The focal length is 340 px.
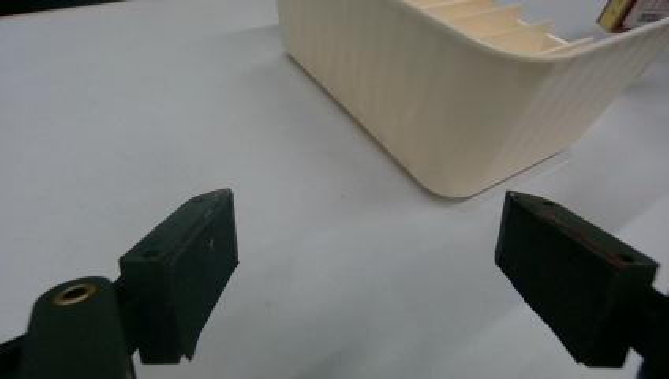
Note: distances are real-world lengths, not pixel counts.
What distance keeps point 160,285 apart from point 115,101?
294mm

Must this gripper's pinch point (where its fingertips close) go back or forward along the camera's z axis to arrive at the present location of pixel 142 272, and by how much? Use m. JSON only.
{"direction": "back", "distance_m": 0.051}

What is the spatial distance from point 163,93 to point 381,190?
219mm

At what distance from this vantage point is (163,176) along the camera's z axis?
0.244m

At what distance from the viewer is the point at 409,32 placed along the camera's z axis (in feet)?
0.690

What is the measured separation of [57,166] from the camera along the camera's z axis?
0.235 m

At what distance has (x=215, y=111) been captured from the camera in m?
0.309

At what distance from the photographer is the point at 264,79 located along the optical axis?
35.5 cm

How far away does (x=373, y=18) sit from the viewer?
23.4 centimetres

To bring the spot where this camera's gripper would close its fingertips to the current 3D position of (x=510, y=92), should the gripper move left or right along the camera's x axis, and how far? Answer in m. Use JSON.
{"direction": "right", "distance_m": 0.086}

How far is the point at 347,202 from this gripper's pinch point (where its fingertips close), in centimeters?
14.0

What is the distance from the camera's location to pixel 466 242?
0.241 m

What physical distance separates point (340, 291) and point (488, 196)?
0.147 metres

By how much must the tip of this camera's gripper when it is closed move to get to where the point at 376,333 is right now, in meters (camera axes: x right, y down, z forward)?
(0.014, 0.073, 0.076)

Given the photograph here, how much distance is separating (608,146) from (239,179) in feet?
1.159

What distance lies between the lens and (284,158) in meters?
0.278

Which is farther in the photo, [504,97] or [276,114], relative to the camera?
[276,114]

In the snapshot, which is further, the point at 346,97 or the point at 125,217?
the point at 346,97

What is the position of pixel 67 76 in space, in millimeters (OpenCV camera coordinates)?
(-240, -102, 305)

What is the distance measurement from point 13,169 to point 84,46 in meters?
0.182

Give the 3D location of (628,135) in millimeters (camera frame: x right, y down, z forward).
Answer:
(307, -57, 354)

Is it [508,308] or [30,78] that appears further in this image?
[30,78]

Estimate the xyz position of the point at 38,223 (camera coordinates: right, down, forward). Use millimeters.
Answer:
(-176, 20, 202)

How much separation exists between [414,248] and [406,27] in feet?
0.467

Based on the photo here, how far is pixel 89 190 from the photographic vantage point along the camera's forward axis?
8.87 inches
